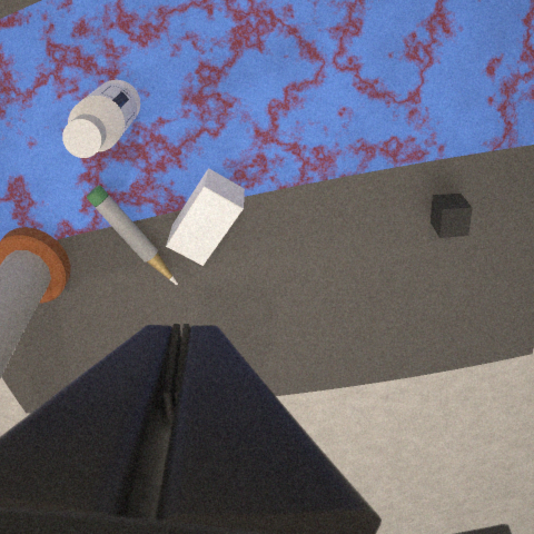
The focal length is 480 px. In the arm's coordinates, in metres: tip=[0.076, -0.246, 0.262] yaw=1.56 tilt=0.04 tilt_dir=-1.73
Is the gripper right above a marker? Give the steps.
Marker: at (128, 230)
Where the gripper would land: (239, 52)
Gap right in the image ≈ -0.108 m
Gap up in the image ≈ -0.166 m
Image right, in the arm's axes = (cos(yaw), sin(yaw)) = (cos(1.56), sin(1.56)) = (0.011, 1.000)
Image up, in the arm's axes = (-sin(yaw), cos(yaw)) = (-1.000, 0.011)
Move = gap right × image right + gap up × image up = -0.108 × (0.011, 1.000) + (-0.166) × (-1.000, 0.011) = (0.165, -0.110) m
New position = tip + move = (0.076, -0.246) + (0.165, -0.110) = (0.241, -0.356) m
Length of the move = √(0.165² + (-0.110)²) = 0.198 m
Lined up (within 0.02 m)? 0.198 ≥ 0.02, so no
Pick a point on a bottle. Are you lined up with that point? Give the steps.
Bottle: at (101, 118)
Where the gripper would land: (239, 52)
Gap right in the image ≈ -0.099 m
Gap up in the image ≈ -0.033 m
Image right, in the arm's axes = (cos(yaw), sin(yaw)) = (cos(1.56), sin(1.56)) = (0.011, 1.000)
Image up, in the arm's axes = (-sin(yaw), cos(yaw)) = (-1.000, 0.011)
Move = gap right × image right + gap up × image up = -0.099 × (0.011, 1.000) + (-0.033) × (-1.000, 0.011) = (0.032, -0.099) m
New position = tip + move = (0.076, -0.246) + (0.032, -0.099) = (0.108, -0.345) m
Length of the move = √(0.032² + (-0.099)²) = 0.104 m
Lined up (within 0.02 m)? 0.104 ≥ 0.02, so no
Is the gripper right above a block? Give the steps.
Block: at (206, 217)
Where the gripper would land: (239, 52)
Gap right in the image ≈ -0.029 m
Gap up in the image ≈ -0.137 m
Image right, in the arm's axes = (cos(yaw), sin(yaw)) = (cos(1.56), sin(1.56)) = (0.011, 1.000)
Image up, in the arm's axes = (-sin(yaw), cos(yaw)) = (-1.000, 0.011)
Move = gap right × image right + gap up × image up = -0.029 × (0.011, 1.000) + (-0.137) × (-1.000, 0.011) = (0.137, -0.031) m
New position = tip + move = (0.076, -0.246) + (0.137, -0.031) = (0.213, -0.277) m
Length of the move = √(0.137² + (-0.031)²) = 0.140 m
Lined up (within 0.02 m)? 0.140 ≥ 0.02, so no
